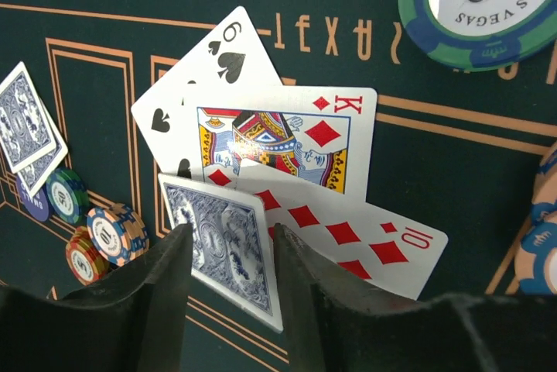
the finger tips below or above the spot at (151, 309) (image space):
above
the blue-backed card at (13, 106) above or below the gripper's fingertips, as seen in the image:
above
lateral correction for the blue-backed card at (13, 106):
16.9 cm left
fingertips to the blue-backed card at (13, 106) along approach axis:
14.1 cm
